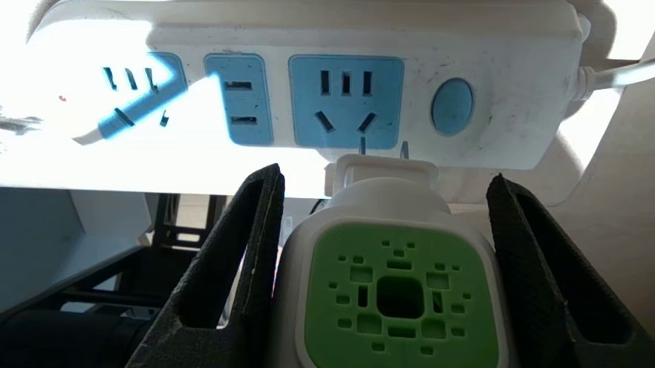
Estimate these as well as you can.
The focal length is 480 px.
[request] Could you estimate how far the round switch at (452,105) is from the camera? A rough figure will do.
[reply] It's 6 in away.
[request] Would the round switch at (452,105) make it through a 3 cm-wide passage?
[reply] Yep.
